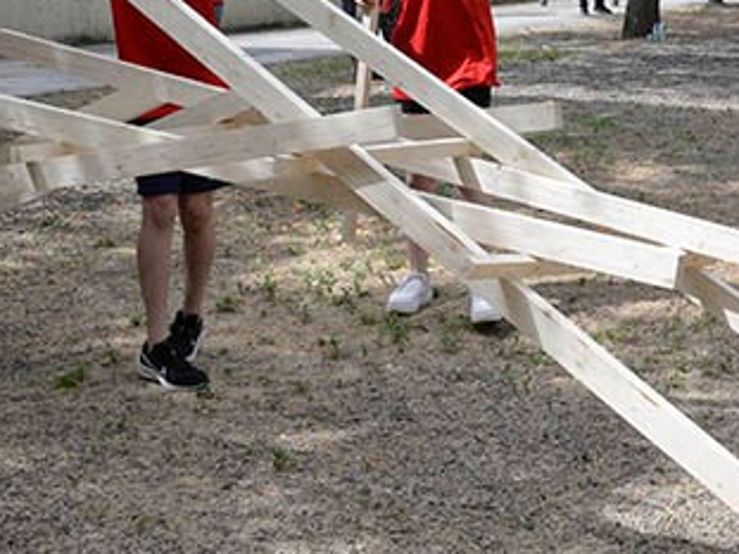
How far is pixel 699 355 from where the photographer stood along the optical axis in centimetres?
617

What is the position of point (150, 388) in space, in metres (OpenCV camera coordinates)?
(-0.68, 0.35, 5.78)

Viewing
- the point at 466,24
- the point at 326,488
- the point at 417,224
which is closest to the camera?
the point at 417,224

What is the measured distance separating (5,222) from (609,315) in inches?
126

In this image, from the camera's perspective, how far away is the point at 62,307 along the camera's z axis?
6.91 meters

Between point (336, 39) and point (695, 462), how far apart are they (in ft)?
5.16

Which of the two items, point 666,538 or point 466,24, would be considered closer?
point 666,538

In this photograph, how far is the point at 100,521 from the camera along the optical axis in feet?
15.1

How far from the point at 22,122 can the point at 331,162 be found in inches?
36.3

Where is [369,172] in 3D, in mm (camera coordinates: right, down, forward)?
(0, -239, 4176)

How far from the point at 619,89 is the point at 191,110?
9.69 meters

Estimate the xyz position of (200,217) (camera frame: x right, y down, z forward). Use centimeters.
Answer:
(-51, -18, 556)

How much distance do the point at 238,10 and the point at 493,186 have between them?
62.5ft

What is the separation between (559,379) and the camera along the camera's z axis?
587 centimetres

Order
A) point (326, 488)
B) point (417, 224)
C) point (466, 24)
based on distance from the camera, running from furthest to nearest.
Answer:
point (466, 24), point (326, 488), point (417, 224)

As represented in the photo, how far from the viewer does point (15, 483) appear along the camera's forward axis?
4874 millimetres

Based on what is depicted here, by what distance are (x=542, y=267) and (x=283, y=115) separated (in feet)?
2.26

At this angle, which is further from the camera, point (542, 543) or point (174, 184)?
point (174, 184)

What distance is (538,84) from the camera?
14.5m

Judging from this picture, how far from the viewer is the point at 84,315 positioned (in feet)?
22.3

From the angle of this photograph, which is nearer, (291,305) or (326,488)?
(326,488)

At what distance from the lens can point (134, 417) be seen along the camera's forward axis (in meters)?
5.48

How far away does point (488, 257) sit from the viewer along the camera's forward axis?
4.10 metres
